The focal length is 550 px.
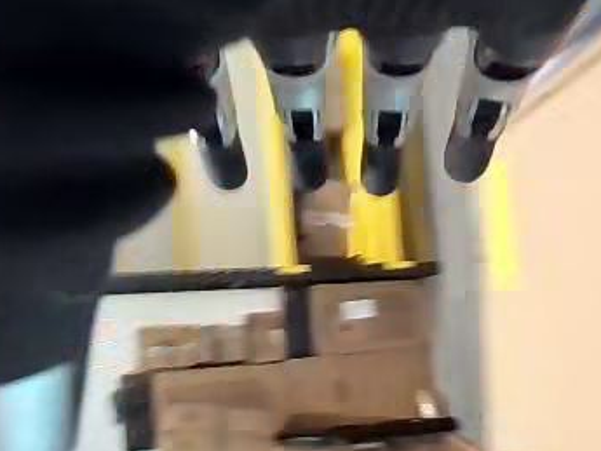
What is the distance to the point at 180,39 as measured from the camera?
0.201 feet

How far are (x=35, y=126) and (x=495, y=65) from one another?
8.6 cm

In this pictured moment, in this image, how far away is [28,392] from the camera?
3.67 inches

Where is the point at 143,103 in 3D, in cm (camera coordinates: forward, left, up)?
(6.3, 1.7, 1.3)

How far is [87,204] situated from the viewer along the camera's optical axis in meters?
0.066

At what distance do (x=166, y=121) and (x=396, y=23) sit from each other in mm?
39

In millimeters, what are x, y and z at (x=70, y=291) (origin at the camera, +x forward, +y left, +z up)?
(77, 32, -9)

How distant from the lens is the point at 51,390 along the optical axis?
98mm

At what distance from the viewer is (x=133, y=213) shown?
70 millimetres

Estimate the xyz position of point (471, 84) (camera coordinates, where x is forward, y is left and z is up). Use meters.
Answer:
(0.126, -0.038, 0.031)

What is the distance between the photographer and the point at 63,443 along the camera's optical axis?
0.110 meters

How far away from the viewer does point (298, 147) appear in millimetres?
188

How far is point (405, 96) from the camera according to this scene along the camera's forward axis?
16.1cm

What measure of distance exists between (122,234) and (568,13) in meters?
0.075

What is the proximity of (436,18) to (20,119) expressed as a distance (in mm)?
59

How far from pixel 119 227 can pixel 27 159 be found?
14mm

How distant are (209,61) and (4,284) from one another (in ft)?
0.123

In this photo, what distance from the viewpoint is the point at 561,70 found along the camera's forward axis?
0.351m
